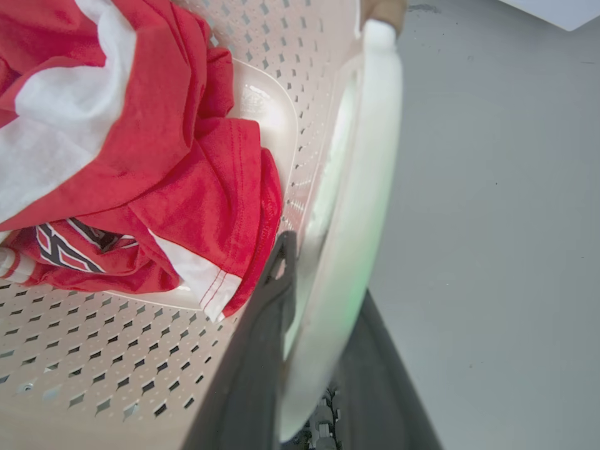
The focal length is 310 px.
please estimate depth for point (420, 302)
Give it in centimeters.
37.3
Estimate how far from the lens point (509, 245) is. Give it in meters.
0.404
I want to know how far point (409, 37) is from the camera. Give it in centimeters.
39.1
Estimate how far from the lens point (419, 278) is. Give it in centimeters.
37.4
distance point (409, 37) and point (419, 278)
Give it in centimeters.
30.9
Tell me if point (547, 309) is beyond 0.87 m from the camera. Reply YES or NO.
NO
